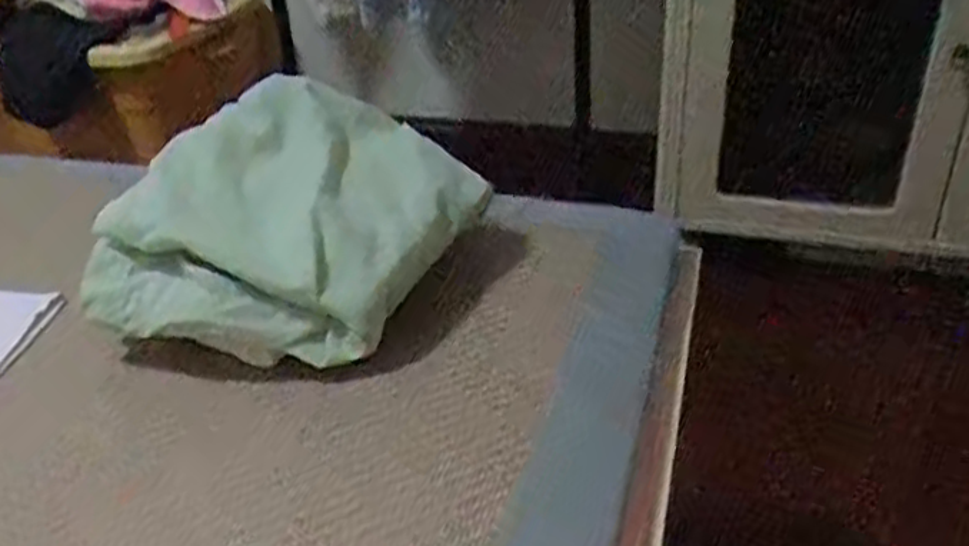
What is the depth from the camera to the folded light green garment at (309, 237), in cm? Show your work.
Edge pixels: (331, 86), (134, 338)
Physical span across the view ≈ 22.5 cm
Span in pixels = √((331 - 134)² + (338 - 86)²) = 320 px
Focal length ≈ 860 px
Distance from the camera = focal length × physical span / span in pixels = 860 × 22.5 / 320 = 60.5 cm
